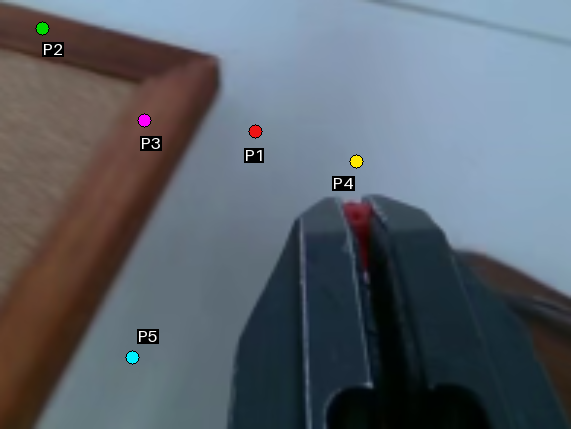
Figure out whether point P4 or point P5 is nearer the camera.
Point P5
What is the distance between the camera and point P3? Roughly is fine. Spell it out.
Seven inches
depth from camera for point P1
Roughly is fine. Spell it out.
Seven inches
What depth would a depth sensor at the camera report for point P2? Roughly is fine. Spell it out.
Eight inches
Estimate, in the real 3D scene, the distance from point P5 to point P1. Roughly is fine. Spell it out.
Three inches
